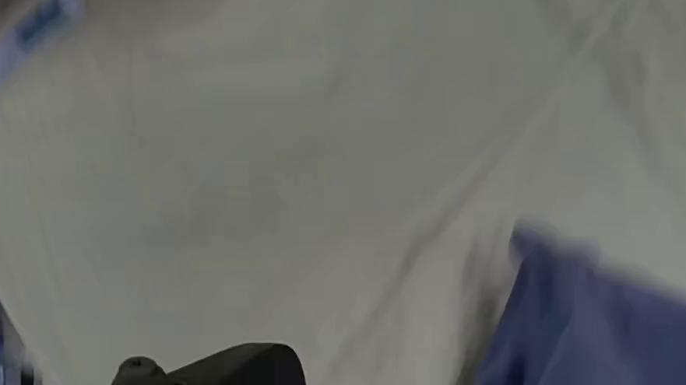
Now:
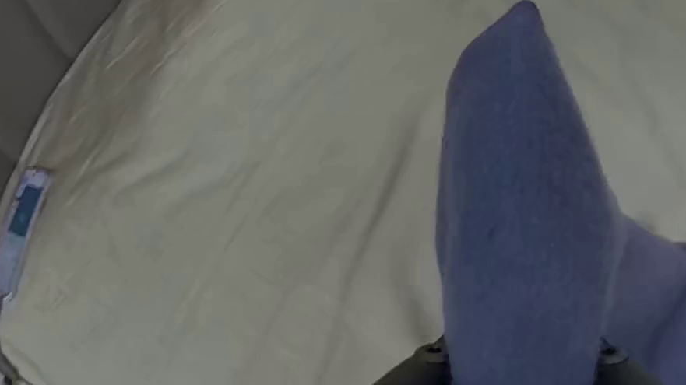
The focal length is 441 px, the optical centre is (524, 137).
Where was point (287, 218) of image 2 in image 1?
[357, 158]
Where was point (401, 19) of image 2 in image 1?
[522, 24]
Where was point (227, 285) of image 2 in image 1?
[256, 202]
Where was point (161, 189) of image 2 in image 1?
[210, 70]
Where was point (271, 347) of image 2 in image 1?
[290, 291]
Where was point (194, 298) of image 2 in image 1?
[206, 199]
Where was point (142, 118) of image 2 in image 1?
out of view
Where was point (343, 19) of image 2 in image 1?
out of view
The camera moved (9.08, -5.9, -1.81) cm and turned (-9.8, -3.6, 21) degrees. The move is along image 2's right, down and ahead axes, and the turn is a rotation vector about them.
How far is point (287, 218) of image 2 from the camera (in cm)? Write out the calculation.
Match in image 1: (357, 158)
Lens distortion: too large to triangulate
Depth by eye ≈ 30.0 cm
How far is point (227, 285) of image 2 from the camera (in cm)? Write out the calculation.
Match in image 1: (256, 202)
Lens distortion: too large to triangulate
Depth by eye ≈ 26.8 cm
